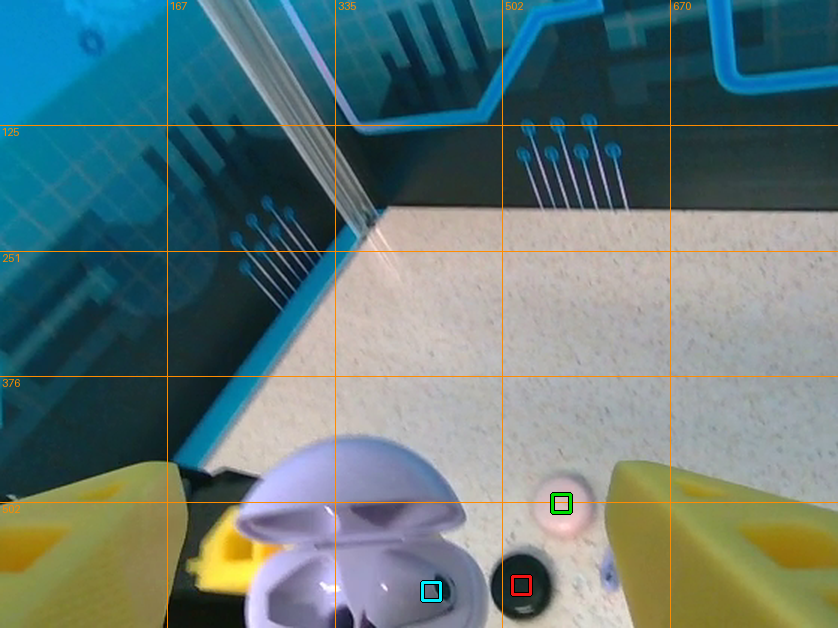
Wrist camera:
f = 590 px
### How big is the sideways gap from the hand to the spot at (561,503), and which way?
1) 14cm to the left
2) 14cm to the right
2) 14cm to the right

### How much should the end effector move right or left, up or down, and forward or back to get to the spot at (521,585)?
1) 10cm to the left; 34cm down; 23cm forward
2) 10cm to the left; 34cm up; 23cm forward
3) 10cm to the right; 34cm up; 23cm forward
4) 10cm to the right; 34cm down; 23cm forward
4) 10cm to the right; 34cm down; 23cm forward

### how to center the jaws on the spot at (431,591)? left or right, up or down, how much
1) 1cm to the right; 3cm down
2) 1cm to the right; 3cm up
1) 1cm to the right; 3cm down

